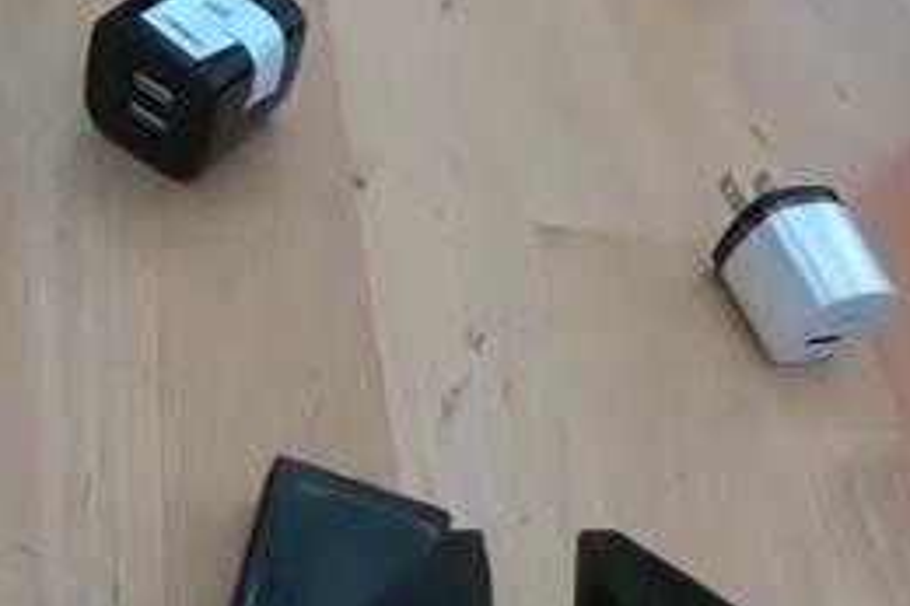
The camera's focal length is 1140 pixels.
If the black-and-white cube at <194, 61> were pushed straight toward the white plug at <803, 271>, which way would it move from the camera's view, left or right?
right

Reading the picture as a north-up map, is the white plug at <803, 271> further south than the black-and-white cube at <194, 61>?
yes

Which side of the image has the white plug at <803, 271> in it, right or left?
right

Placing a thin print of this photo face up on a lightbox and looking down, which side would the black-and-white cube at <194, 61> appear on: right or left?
left

